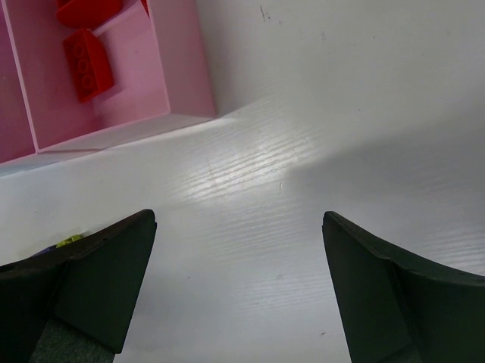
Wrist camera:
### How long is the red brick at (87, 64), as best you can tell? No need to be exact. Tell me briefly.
Approximately 0.06m.

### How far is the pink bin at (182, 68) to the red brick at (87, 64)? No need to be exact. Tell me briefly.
Approximately 0.13m.

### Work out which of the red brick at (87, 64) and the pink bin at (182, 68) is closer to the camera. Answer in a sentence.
The nearer one is the pink bin.

